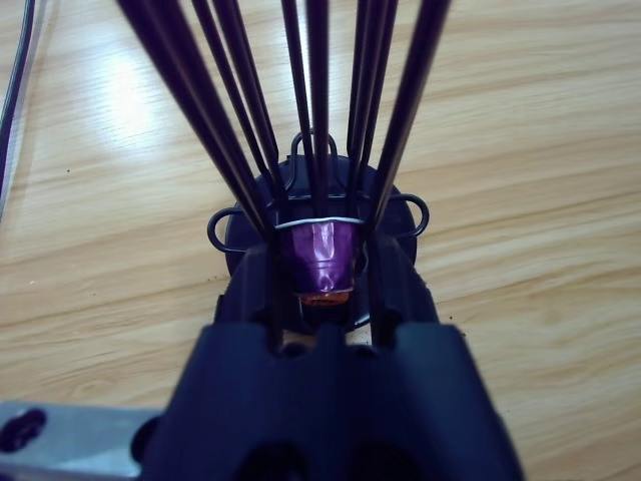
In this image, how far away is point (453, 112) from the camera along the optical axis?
20.9 cm

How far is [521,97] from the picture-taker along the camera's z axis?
0.698 ft

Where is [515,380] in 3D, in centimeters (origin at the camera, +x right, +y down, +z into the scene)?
(10.0, 6.7, 15.8)

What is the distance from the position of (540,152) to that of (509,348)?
0.436ft

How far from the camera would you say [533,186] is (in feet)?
0.629

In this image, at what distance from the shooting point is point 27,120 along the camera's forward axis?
206 mm

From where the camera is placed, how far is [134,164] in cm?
19.6

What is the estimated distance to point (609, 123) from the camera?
20.7 centimetres

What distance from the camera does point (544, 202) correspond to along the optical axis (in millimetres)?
188

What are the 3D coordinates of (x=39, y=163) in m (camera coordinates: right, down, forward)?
(-0.195, -0.061, 0.195)

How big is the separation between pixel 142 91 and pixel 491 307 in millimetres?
274

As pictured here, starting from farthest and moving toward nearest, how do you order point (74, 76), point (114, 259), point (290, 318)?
point (74, 76), point (114, 259), point (290, 318)

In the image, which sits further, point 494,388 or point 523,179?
point 523,179

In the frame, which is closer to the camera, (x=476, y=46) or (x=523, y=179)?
(x=523, y=179)

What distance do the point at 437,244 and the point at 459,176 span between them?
5.0 cm

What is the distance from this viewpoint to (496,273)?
175 mm

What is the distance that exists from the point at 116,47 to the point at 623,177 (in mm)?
380
